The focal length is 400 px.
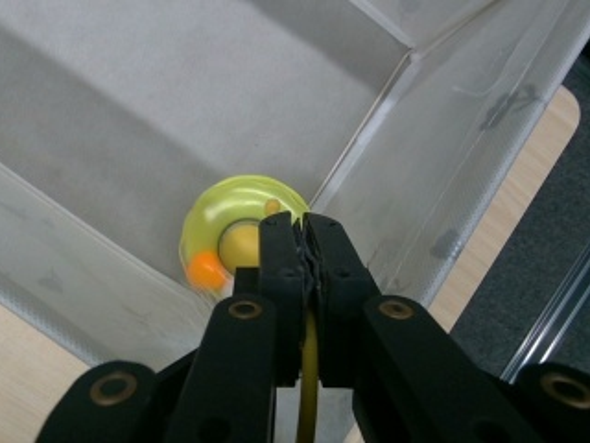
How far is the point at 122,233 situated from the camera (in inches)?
11.59

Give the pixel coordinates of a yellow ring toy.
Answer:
[240,229]

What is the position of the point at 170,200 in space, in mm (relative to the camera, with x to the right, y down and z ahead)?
(-96, -16, 301)

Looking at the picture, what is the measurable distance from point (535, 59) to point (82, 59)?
0.947 ft

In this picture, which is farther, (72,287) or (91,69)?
(91,69)

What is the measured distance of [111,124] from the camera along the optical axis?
0.958ft

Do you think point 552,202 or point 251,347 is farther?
point 552,202

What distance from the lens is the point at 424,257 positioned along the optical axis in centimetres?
14.3

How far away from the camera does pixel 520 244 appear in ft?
3.57

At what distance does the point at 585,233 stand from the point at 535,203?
0.539 ft

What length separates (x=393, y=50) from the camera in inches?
13.18

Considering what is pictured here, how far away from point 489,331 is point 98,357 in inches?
45.97

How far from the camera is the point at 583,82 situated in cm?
111.3

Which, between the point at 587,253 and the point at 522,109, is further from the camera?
the point at 587,253

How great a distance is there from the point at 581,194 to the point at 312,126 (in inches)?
42.67

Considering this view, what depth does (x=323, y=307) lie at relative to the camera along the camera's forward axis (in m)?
0.08

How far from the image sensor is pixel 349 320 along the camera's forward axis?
0.08 m

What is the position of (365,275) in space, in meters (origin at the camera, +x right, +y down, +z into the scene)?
(0.014, 0.011, 0.083)
